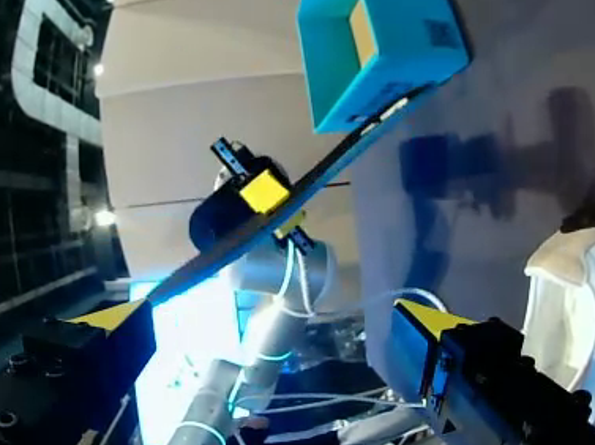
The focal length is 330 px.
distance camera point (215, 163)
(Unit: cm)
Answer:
181.3 cm
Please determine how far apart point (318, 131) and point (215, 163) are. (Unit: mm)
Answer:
1255 mm
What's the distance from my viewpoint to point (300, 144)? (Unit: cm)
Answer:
185.9 cm
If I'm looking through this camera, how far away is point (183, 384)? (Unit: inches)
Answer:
64.6 in
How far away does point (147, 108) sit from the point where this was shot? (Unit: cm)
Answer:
164.6 cm
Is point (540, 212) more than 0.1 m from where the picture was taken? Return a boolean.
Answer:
true
